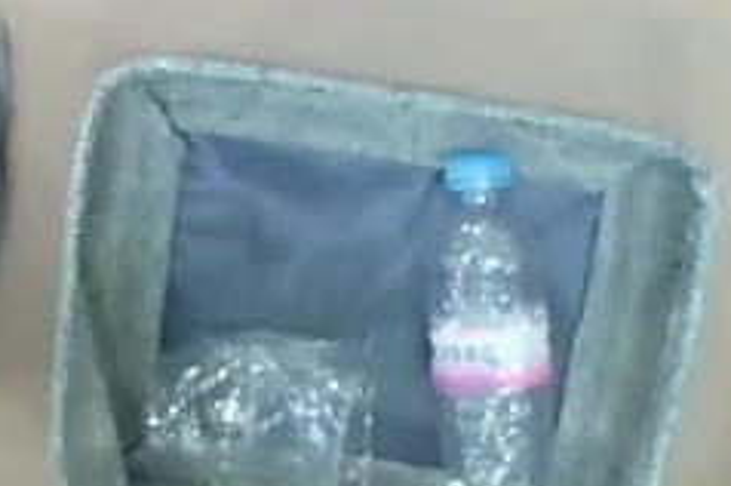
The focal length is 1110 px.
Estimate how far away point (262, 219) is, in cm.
55.5
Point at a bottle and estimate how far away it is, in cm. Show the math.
Position in the image: (486, 312)
Edge pixels: (431, 322), (545, 322)
Size in pixels = 545 − 431 = 114 px
True size ≈ 5.4 cm
Distance = focal length × true size ÷ size in pixels = 1110 × 5.4 ÷ 114 = 52.6 cm
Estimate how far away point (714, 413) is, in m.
0.588
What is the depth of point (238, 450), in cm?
55.9
